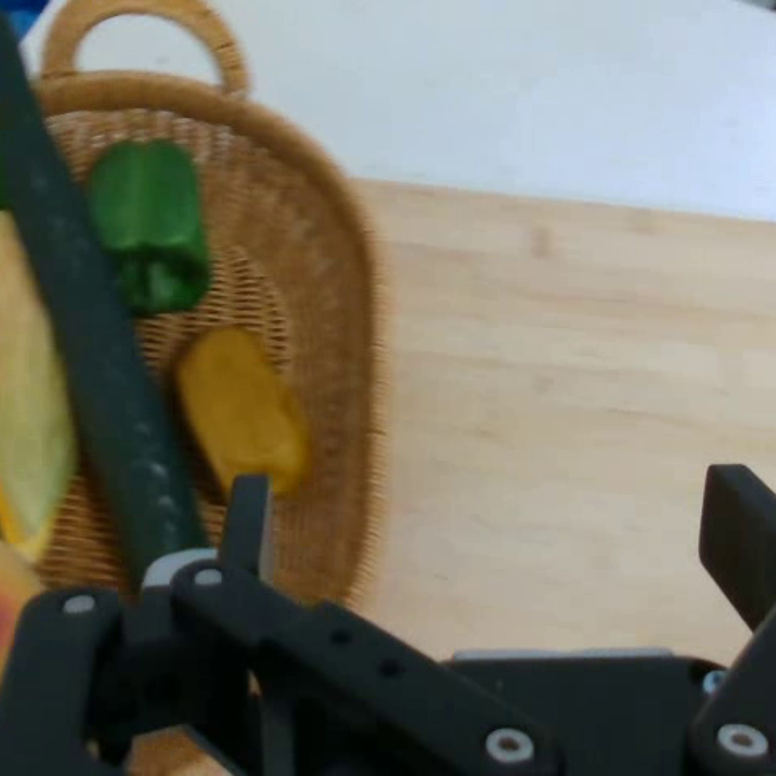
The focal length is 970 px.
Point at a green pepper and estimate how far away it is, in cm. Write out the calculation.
Location: (143, 186)
Edges: (137, 142), (160, 310)
Size in pixels = sqrt((160 - 137)^2 + (310 - 142)^2) = 170 px
True size ≈ 9.0 cm
Depth = focal length * true size / size in pixels = 970 * 9.0 / 170 = 51.4 cm
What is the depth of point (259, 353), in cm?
48.2
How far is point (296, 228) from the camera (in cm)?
55.4
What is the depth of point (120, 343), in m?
0.46
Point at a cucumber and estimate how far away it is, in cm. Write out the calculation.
Location: (128, 437)
Edges: (45, 304), (115, 279)
Size in pixels = sqrt((115 - 45)^2 + (304 - 279)^2) = 74 px
True size ≈ 3.5 cm
Depth = focal length * true size / size in pixels = 970 * 3.5 / 74 = 45.9 cm
